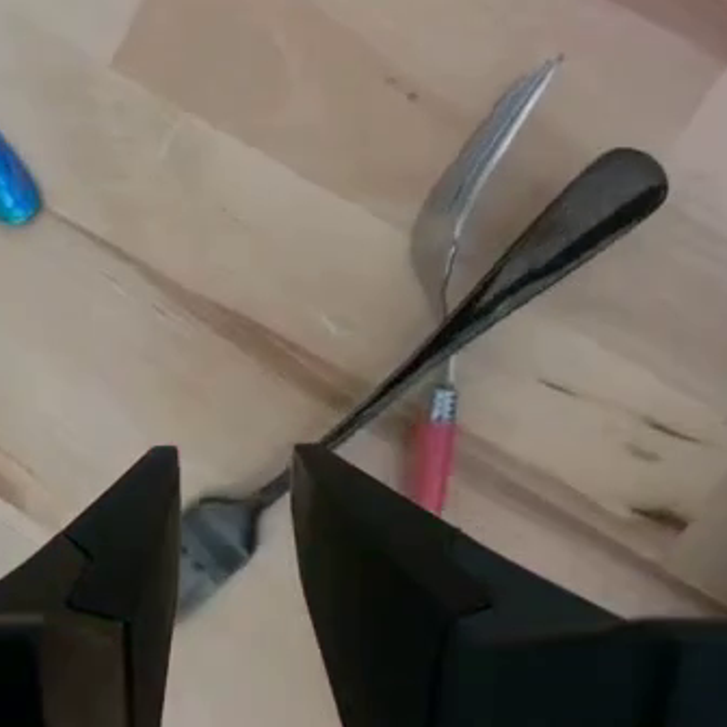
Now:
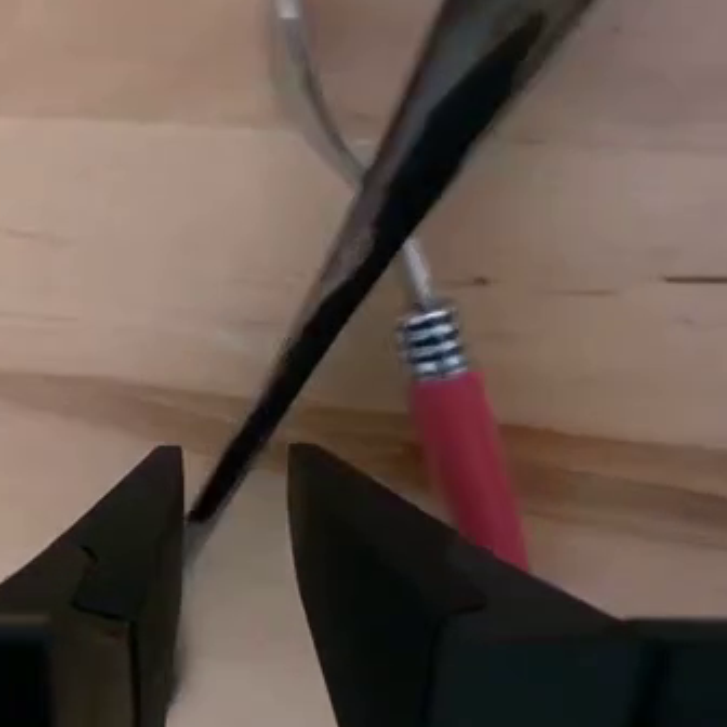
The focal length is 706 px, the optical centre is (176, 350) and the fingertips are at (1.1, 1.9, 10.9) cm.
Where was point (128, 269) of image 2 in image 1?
[292, 267]
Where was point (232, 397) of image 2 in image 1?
[324, 360]
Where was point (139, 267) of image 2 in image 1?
[299, 269]
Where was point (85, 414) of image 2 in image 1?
[232, 336]
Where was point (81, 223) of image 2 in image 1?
[274, 229]
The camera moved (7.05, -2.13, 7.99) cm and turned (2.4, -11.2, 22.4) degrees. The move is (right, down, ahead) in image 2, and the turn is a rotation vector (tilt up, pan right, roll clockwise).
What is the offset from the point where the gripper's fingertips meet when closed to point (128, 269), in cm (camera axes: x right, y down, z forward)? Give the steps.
Same point in image 1: (292, 267)
Lens distortion: small
Without the rotation = (292, 267) rotated by (-2.4, 11.2, -22.4) degrees = (398, 226)
Shift in x = 398 - 128 = 270 px
Pixels from centre = 398 - 176 = 222 px
Depth = (focal length * move right - pixels from centre * move ahead) / shift = (706 * 7.05 - 222 * 7.99) / 270 = (4977.3 - 1773.78) / 270 = 3203.52 / 270 = 11.9 cm
Right of the camera = (x - centre x) * depth / focal length = (128 - 176) * 11.9 / 706 = -0.8 cm
Down from the camera = (y - centre y) * depth / focal length = (269 - 350) * 11.9 / 706 = -1.4 cm
Offset = (right, down, depth) - fingertips = (-0.8, -1.4, 11.9) - (1.1, 1.9, 10.9) = (-1.9, -3.3, 1.0) cm
Between the fingers? no
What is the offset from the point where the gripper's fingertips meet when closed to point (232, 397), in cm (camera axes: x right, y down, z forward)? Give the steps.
Same point in image 1: (324, 360)
Lens distortion: small
Without the rotation = (324, 360) rotated by (-2.4, 11.2, -22.4) degrees = (470, 302)
Shift in x = 470 - 232 = 238 px
Pixels from centre = 470 - 176 = 294 px
Depth = (focal length * move right - pixels from centre * move ahead) / shift = (706 * 7.05 - 294 * 7.99) / 238 = (4977.3 - 2349.06) / 238 = 2628.24 / 238 = 11.0 cm
Right of the camera = (x - centre x) * depth / focal length = (232 - 176) * 11.0 / 706 = 0.9 cm
Down from the camera = (y - centre y) * depth / focal length = (397 - 350) * 11.0 / 706 = 0.7 cm
Offset = (right, down, depth) - fingertips = (0.9, 0.7, 11.0) - (1.1, 1.9, 10.9) = (-0.2, -1.2, 0.1) cm
Between the fingers? maybe
